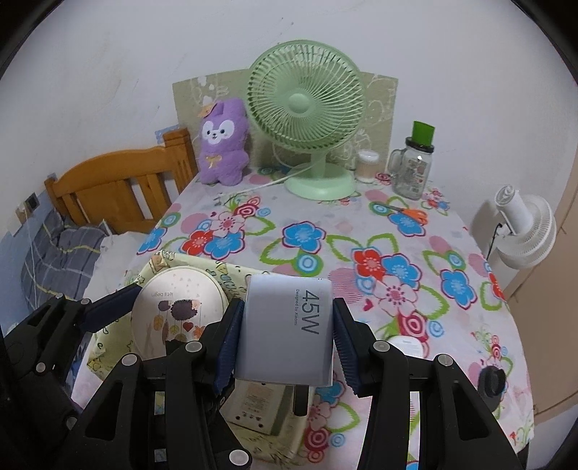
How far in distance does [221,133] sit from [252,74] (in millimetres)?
196

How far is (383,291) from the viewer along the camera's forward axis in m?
0.295

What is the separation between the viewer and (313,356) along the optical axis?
9.1 cm

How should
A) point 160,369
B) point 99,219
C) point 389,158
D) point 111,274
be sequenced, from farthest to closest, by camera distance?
point 99,219, point 389,158, point 111,274, point 160,369

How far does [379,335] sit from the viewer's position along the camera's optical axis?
248mm

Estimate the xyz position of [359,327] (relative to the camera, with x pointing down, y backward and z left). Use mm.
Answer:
(35, -91, -32)

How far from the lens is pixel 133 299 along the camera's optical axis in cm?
13.1

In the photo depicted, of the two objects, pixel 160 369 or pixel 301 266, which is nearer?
pixel 160 369

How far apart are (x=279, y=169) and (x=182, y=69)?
1.352 feet

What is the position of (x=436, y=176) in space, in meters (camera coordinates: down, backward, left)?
(-0.223, -0.556, -0.465)

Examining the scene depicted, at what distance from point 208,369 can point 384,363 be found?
6.3 centimetres

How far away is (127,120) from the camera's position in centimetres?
48.7

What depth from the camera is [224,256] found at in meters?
0.355

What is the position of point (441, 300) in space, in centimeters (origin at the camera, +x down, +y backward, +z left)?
(8.1, -27.3, -23.5)

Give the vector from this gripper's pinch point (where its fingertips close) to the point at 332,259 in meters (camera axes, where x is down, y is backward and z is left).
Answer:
(-0.019, -0.214, -0.069)

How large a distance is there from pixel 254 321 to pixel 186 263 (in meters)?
0.150

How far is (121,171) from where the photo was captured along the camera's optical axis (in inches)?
22.72

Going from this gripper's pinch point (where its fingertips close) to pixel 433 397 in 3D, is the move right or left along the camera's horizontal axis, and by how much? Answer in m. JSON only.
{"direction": "right", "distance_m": 0.050}

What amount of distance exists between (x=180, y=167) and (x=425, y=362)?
679mm

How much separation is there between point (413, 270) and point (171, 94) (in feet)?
2.354

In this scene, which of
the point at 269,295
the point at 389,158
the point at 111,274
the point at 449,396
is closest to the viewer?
the point at 449,396

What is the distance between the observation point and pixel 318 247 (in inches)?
14.27

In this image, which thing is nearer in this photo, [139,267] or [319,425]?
[319,425]

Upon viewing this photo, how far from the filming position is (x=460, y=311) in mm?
255

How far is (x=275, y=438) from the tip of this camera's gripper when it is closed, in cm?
13.9

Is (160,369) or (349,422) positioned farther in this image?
(349,422)

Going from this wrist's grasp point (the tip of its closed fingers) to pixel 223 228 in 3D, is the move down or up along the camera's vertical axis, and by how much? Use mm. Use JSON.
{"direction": "up", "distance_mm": 72}
